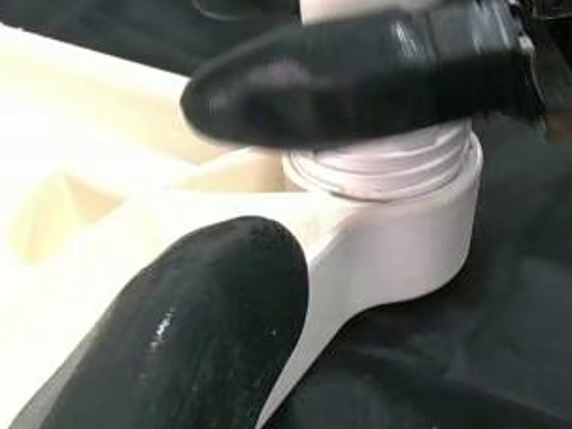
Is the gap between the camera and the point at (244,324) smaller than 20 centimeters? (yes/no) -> yes
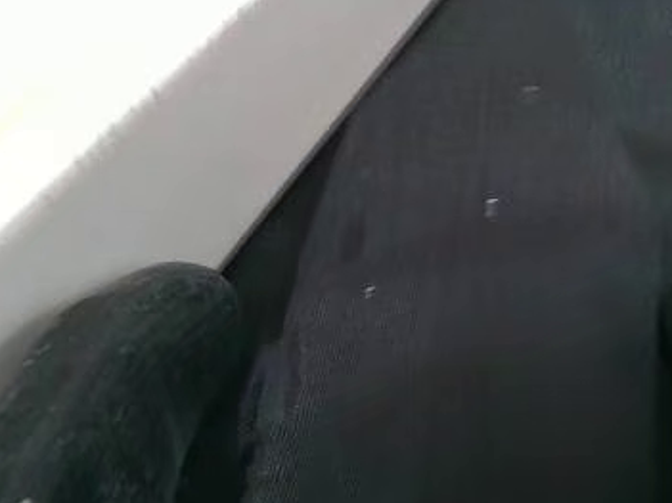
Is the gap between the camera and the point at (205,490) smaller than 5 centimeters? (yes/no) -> no
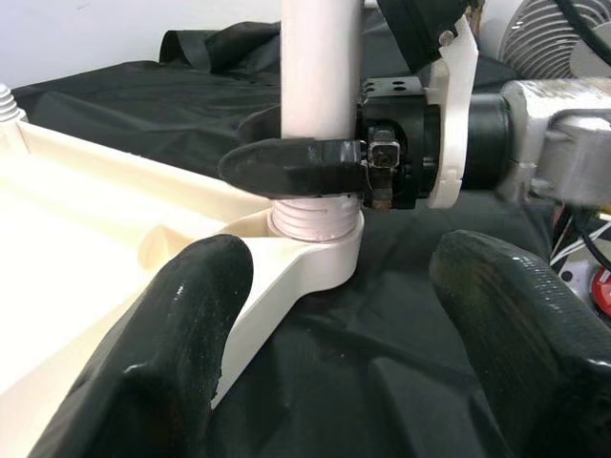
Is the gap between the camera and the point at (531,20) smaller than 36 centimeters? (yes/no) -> no
